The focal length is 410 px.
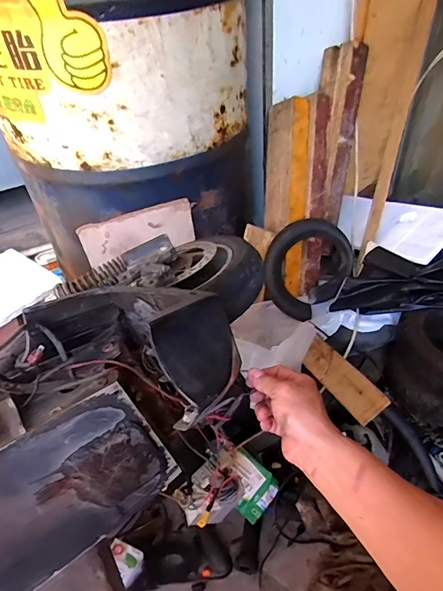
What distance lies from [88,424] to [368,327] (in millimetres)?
743

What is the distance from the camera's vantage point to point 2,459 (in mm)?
335

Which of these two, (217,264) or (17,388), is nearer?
(17,388)

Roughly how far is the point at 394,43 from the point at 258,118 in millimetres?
356

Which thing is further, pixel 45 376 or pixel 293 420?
pixel 293 420

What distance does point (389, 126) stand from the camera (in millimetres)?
1041

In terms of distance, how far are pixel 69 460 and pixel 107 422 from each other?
47mm

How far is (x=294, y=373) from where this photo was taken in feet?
1.687

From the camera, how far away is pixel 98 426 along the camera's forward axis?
1.210 feet

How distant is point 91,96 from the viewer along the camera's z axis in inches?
29.18

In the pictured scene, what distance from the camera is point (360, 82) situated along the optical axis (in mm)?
952

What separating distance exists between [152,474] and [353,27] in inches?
41.15

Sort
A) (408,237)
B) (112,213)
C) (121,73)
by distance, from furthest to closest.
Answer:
(408,237) → (112,213) → (121,73)

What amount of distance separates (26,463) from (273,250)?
725mm

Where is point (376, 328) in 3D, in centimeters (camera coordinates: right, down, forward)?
(36.5, 7.8, 93.9)

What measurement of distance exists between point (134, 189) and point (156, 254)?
305 mm

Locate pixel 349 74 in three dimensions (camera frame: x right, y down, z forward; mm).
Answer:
(292, -496, 954)

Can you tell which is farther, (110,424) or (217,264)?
(217,264)

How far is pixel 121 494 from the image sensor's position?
0.394 metres

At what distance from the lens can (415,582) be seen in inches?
14.05

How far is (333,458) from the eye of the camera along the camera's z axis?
41.5cm

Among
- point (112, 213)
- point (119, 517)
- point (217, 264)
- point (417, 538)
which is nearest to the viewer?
point (417, 538)

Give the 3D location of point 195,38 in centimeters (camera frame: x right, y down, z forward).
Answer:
(-4.3, -43.8, 74.4)
